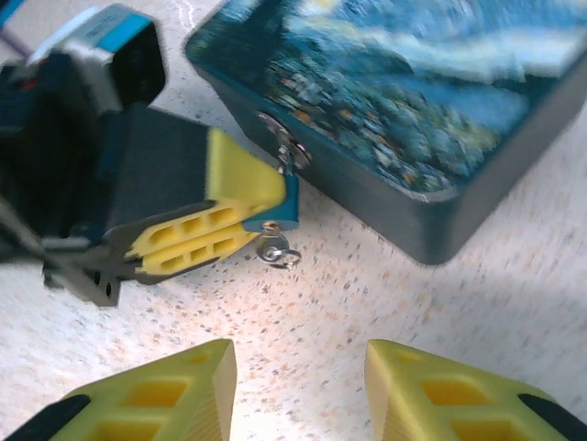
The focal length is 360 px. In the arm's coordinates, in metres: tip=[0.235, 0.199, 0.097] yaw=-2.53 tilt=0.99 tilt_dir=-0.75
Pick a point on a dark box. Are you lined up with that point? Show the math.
Dark box: pixel (423, 105)
Where the gripper would land if lowered straight down: (357, 384)
Offset right in the image ≈ 0.046 m
Offset up in the image ≈ 0.086 m
Image right, in the arm's axes = (cos(yaw), sin(yaw)) = (cos(-2.53), sin(-2.53)) = (-0.819, -0.574)
Image up, in the arm's axes = (-sin(yaw), cos(yaw)) = (0.574, -0.819)
Move = offset right · image right + offset up · image up = 0.046 · (-0.819, -0.574) + 0.086 · (0.574, -0.819) = (0.012, -0.097) m
New position = tip + move = (0.235, 0.199) + (0.012, -0.097) = (0.247, 0.102) m
Length of the move = √(0.012² + (-0.097)²) = 0.098 m
Lined up (within 0.02 m)? 0.098 ≥ 0.02, so no
